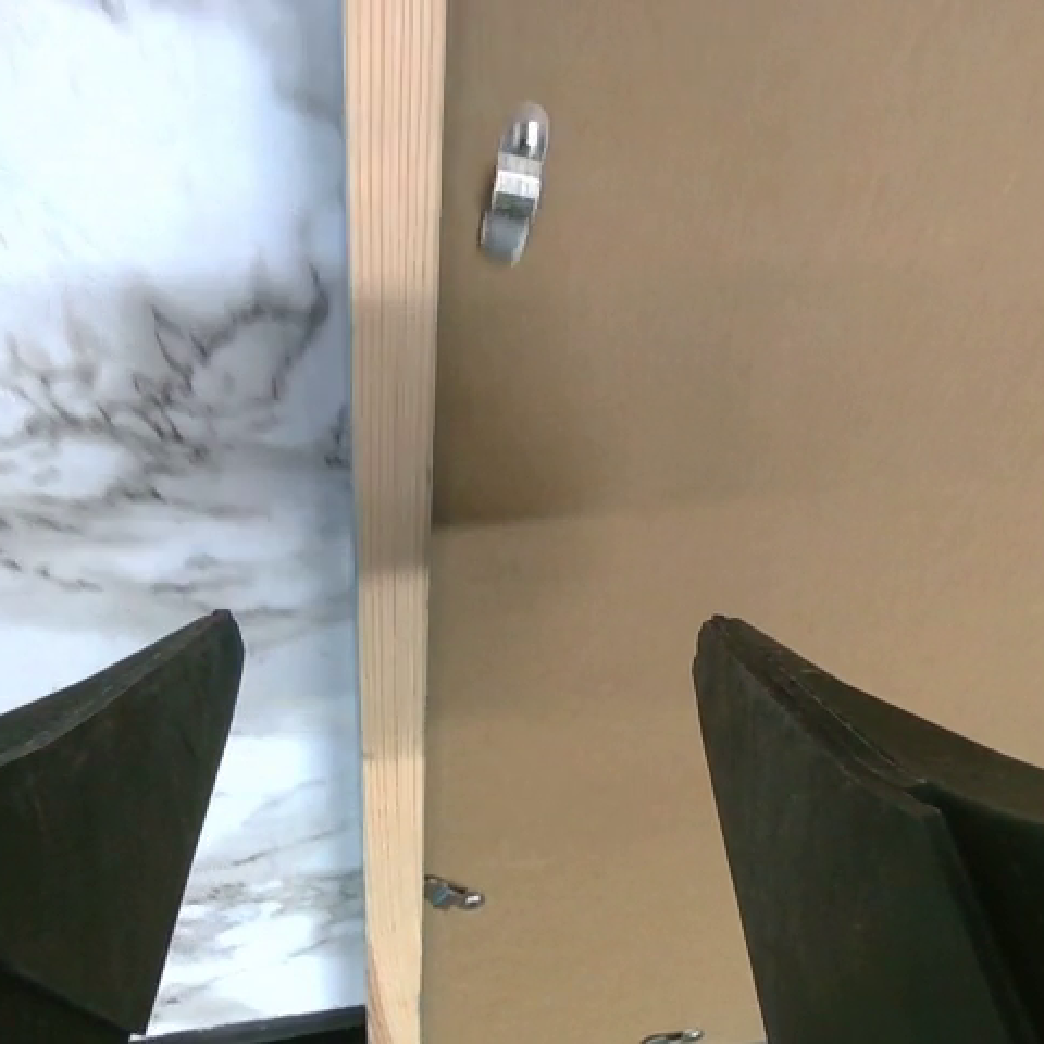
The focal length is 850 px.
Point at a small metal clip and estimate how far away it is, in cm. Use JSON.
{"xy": [514, 196], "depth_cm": 14.6}
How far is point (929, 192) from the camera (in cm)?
16.5
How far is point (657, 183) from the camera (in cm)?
15.4
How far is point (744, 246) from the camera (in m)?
0.163
